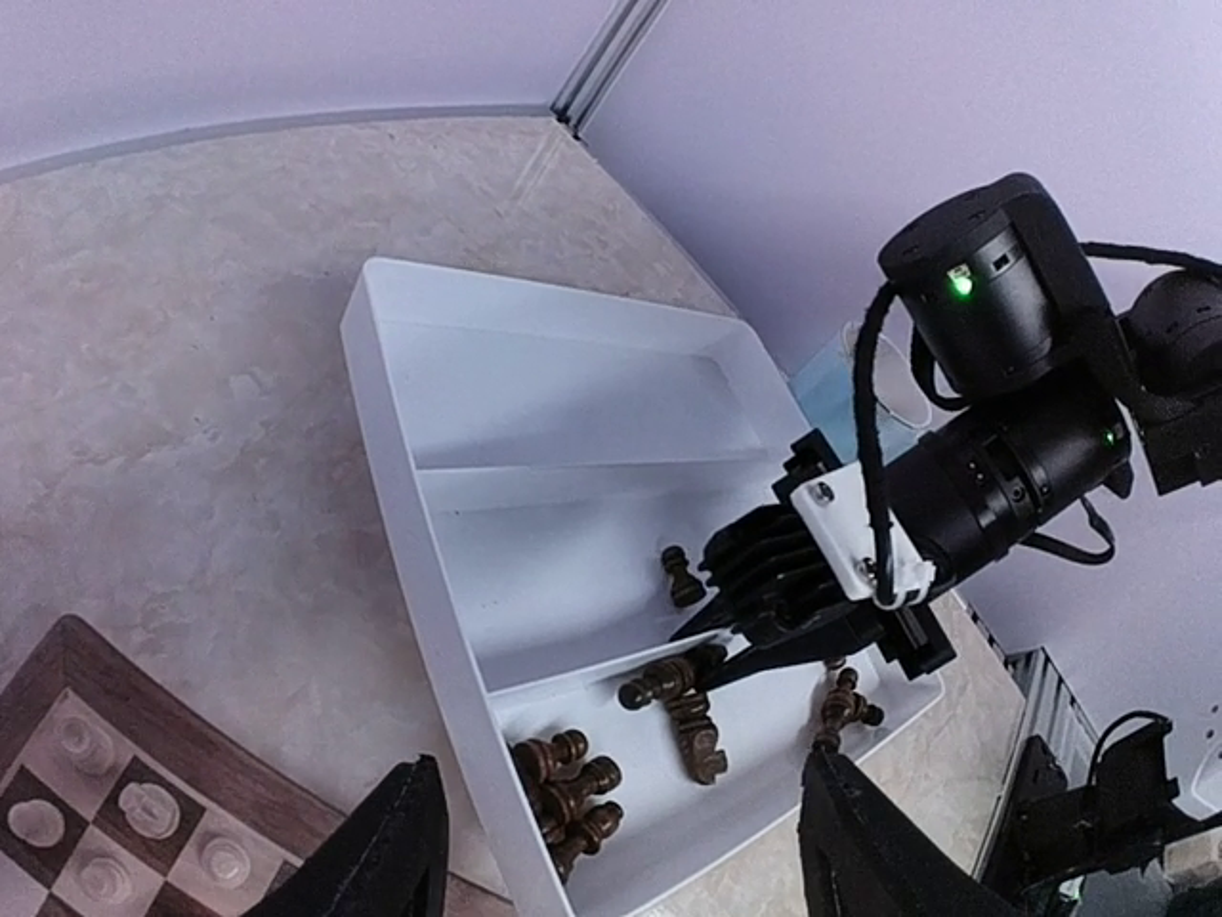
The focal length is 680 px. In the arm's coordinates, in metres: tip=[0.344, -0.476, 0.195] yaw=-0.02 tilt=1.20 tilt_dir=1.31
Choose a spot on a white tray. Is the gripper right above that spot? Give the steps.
White tray: at (558, 430)
Going straight down, the gripper lands at: (380, 854)
Error right in the image ≈ 0.042 m
Error up in the image ≈ 0.181 m
Image right, in the arm's axes = (cos(yaw), sin(yaw)) = (cos(-0.02), sin(-0.02)) = (1.000, -0.020)
Image up, in the arm's axes = (-sin(yaw), cos(yaw)) = (0.020, 1.000)
Move = error right · image right + error up · image up = 0.042 · (1.000, -0.020) + 0.181 · (0.020, 1.000) = (0.046, 0.180) m
Goal = tip + move = (0.344, -0.476) + (0.046, 0.180) = (0.390, -0.296) m
Length of the move = √(0.046² + 0.180²) = 0.186 m
Lined up (within 0.02 m)? 0.186 ≥ 0.02, so no
